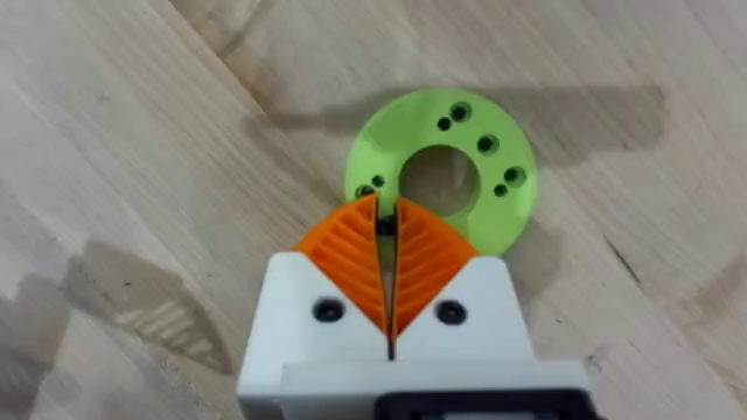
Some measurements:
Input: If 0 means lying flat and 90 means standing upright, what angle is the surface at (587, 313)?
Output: Approx. 0 deg.
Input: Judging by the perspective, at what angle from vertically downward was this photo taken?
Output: Approx. 11 deg.
